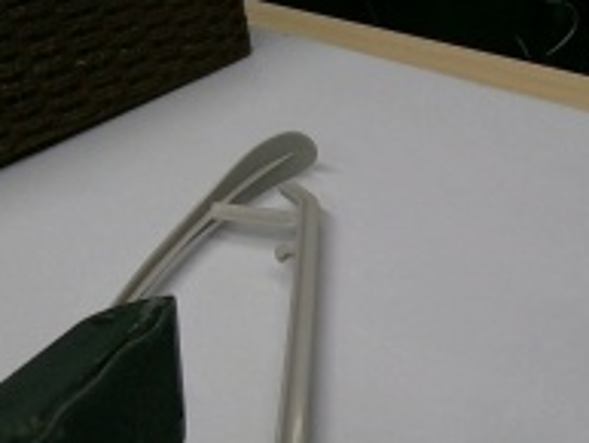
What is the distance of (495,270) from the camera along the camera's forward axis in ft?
1.006

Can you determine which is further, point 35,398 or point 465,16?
point 465,16

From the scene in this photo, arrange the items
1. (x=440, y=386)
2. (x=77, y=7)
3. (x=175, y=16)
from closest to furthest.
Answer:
(x=440, y=386)
(x=77, y=7)
(x=175, y=16)

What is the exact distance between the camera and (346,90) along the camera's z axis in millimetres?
489

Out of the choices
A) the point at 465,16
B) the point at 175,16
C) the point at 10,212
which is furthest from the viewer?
the point at 465,16

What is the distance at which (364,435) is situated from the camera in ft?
0.802

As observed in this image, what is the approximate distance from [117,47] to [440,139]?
0.748 ft

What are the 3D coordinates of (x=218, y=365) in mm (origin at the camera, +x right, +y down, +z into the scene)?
(-31, 61, 288)

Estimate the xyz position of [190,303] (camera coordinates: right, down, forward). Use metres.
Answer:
(-0.047, 0.039, 0.324)

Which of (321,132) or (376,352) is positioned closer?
(376,352)

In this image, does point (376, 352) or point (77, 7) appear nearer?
point (376, 352)

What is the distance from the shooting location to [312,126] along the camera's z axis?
1.475ft

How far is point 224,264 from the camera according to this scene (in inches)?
13.55

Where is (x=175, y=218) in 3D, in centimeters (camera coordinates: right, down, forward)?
(-6.4, -0.1, 38.5)

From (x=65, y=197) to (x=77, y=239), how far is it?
0.048 metres

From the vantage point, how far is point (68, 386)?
0.070 m

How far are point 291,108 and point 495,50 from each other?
1137 millimetres

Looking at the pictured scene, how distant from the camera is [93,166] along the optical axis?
0.445 meters

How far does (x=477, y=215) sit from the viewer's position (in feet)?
1.131

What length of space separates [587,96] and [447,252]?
0.767 ft

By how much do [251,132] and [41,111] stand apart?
132 millimetres

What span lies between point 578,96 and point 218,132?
26.2 cm

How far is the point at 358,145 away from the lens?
422mm
